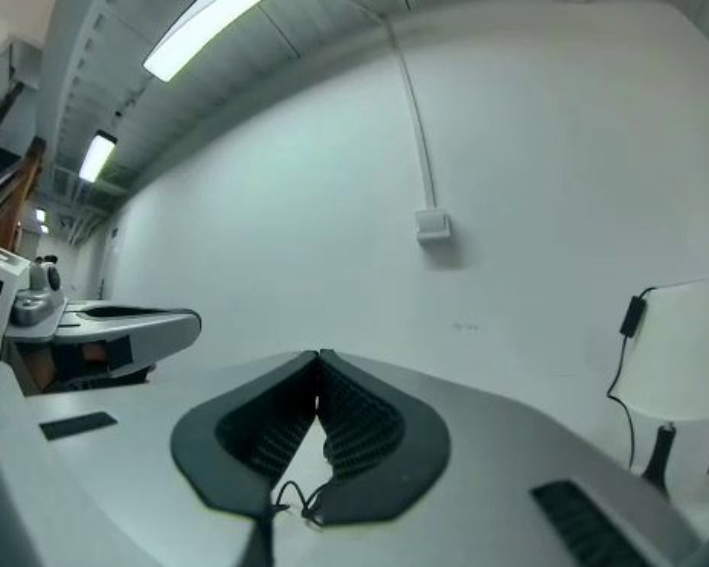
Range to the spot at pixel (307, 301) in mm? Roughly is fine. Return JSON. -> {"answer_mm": 739}
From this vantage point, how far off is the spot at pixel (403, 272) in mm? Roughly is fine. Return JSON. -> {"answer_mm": 631}
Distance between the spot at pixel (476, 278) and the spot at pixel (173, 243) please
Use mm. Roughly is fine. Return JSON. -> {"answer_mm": 1585}
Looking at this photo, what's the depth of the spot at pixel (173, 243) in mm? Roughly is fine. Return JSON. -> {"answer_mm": 1173}
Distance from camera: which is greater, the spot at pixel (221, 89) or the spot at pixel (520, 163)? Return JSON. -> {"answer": "spot at pixel (221, 89)"}
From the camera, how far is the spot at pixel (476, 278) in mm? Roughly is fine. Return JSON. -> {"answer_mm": 556}
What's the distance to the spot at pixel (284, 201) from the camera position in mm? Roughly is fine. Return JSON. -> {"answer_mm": 831}
